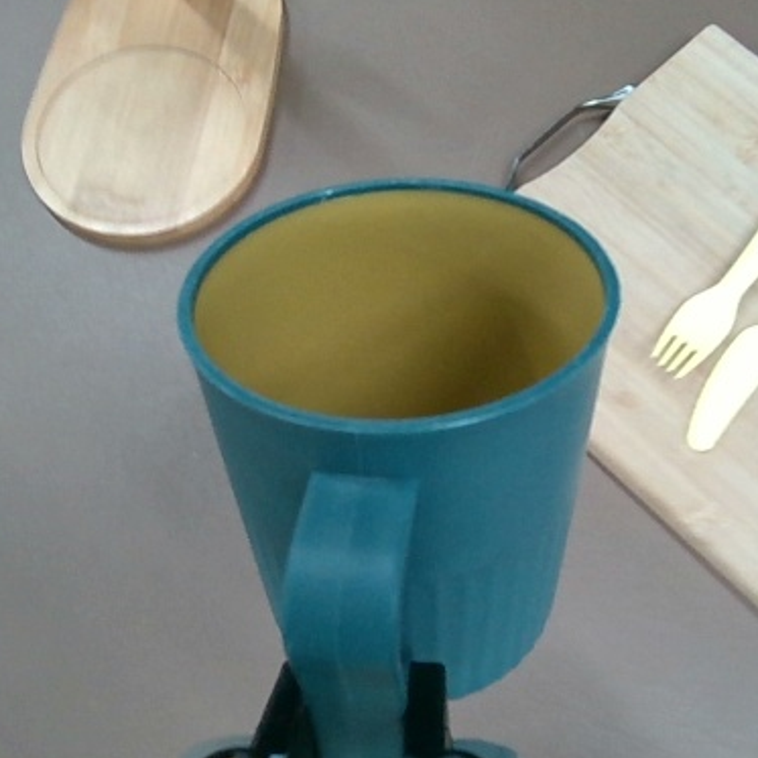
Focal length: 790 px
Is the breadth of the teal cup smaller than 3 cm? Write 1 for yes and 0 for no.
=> 0
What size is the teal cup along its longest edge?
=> 11.3 cm
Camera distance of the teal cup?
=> 19.2 cm
